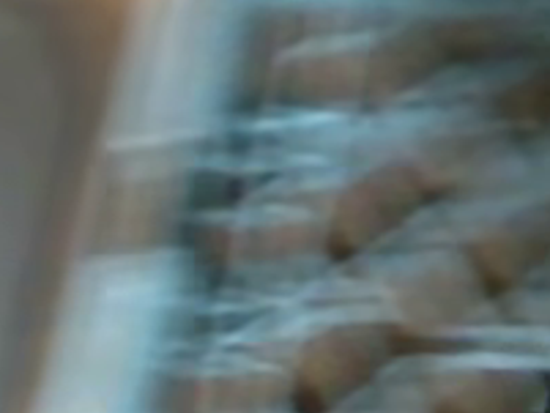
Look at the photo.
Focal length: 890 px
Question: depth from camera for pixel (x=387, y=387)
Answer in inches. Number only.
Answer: 12.5

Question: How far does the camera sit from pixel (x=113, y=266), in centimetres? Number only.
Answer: 32.1

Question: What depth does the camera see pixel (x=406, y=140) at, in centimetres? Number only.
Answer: 33.0

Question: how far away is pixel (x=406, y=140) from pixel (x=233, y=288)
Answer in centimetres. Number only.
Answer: 8.3

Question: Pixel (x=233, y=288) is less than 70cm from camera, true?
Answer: yes

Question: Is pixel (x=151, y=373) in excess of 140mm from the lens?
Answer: yes

